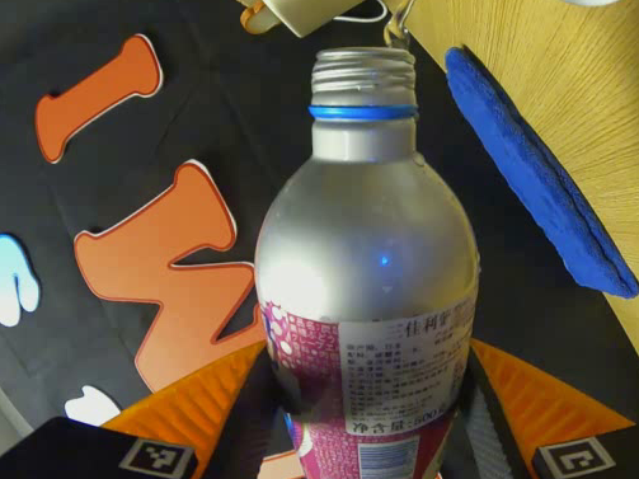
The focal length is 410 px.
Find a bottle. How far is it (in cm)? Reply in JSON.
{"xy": [365, 249], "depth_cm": 8.7}
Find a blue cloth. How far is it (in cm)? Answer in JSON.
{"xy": [540, 179], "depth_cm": 38.4}
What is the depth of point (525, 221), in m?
0.507
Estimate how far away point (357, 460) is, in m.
0.100
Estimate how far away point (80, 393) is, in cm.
51.6
